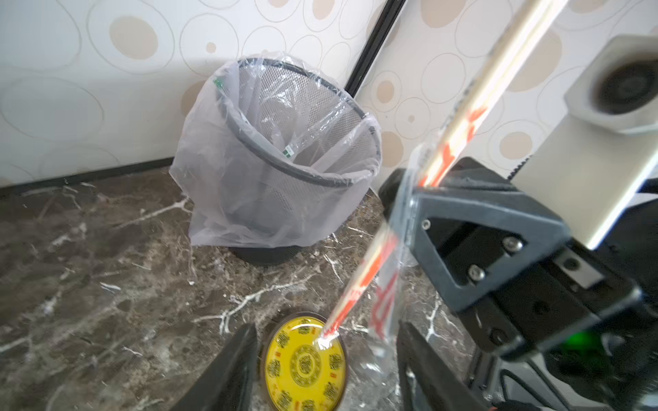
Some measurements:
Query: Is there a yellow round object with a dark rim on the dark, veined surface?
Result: Yes, a yellow round object with a dark rim is on the surface.
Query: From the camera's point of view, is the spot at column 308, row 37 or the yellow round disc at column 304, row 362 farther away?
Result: spot at column 308, row 37
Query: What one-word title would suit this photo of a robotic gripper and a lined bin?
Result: Robotics
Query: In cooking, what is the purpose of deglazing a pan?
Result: Loosening browned bits for a sauce
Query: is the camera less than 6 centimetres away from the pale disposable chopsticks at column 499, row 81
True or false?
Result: False
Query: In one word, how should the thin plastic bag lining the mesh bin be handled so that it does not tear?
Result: Gently
